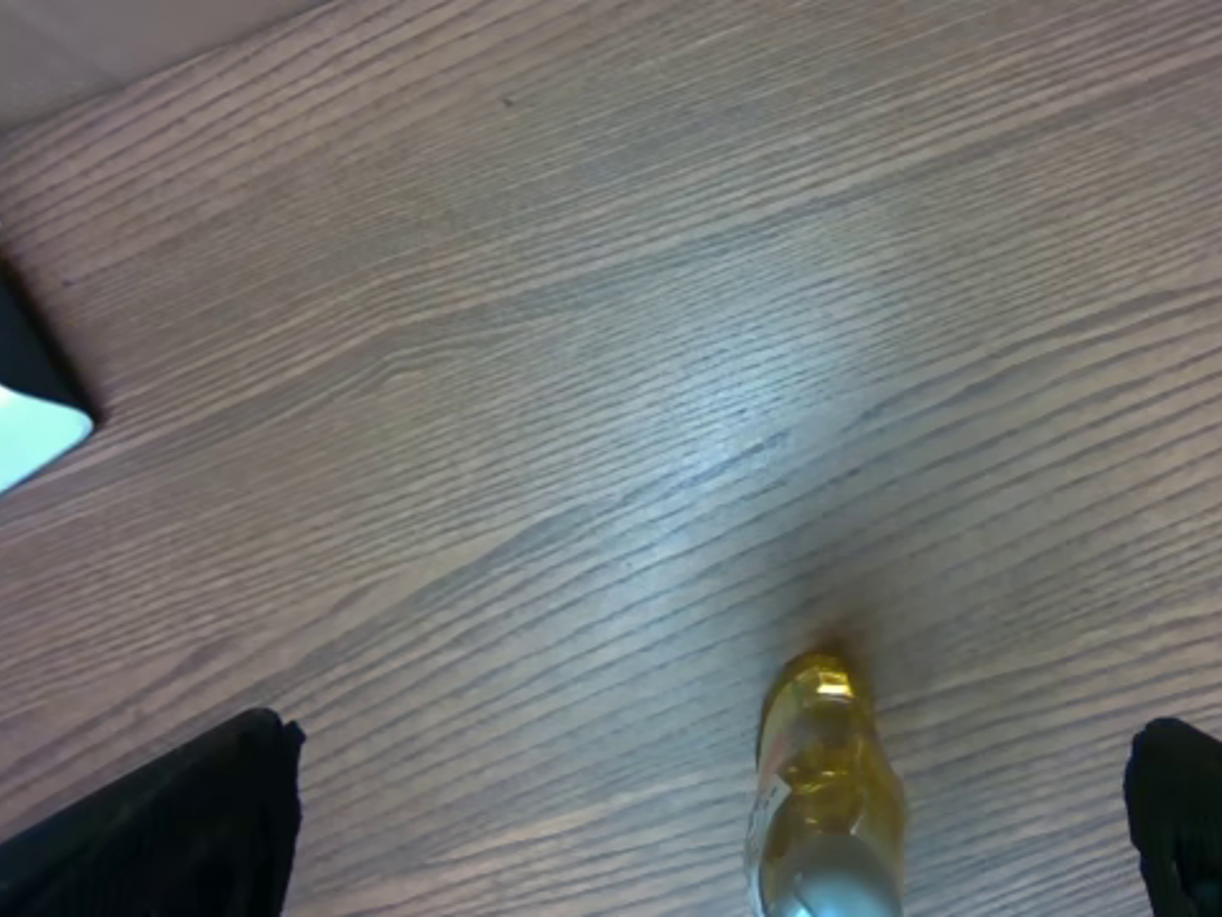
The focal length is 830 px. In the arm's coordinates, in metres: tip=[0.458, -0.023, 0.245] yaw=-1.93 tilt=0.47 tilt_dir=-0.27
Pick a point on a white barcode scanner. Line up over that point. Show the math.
White barcode scanner: pixel (8, 419)
Where the gripper would land: (763, 564)
Offset right in the picture: about -0.304 m
Offset up in the picture: about 0.057 m
Picture right, in the arm's axes = (cos(yaw), sin(yaw)) = (cos(-1.93), sin(-1.93)) = (-0.352, -0.936)
Picture up, in the arm's axes = (-sin(yaw), cos(yaw)) = (0.936, -0.352)
Move = offset right * picture right + offset up * picture up = -0.304 * (-0.352, -0.936) + 0.057 * (0.936, -0.352) = (0.160, 0.264) m
Target = tip + move = (0.458, -0.023) + (0.160, 0.264) = (0.618, 0.241) m
Length of the move = sqrt(0.160^2 + 0.264^2) = 0.309 m
Lined up before the move (within 0.02 m)? 0.309 >= 0.02, so no
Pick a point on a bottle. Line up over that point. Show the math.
Bottle: pixel (828, 806)
Where the gripper would land: (763, 564)
Offset right in the picture: about 0.019 m
Offset up in the picture: about -0.046 m
Picture right, in the arm's axes = (cos(yaw), sin(yaw)) = (cos(-1.93), sin(-1.93)) = (-0.352, -0.936)
Picture up, in the arm's axes = (-sin(yaw), cos(yaw)) = (0.936, -0.352)
Move = offset right * picture right + offset up * picture up = 0.019 * (-0.352, -0.936) + (-0.046) * (0.936, -0.352) = (-0.050, -0.002) m
Target = tip + move = (0.458, -0.023) + (-0.050, -0.002) = (0.408, -0.025) m
Length of the move = sqrt((-0.050)^2 + (-0.002)^2) = 0.050 m
Lined up before the move (within 0.02 m)? 0.050 >= 0.02, so no
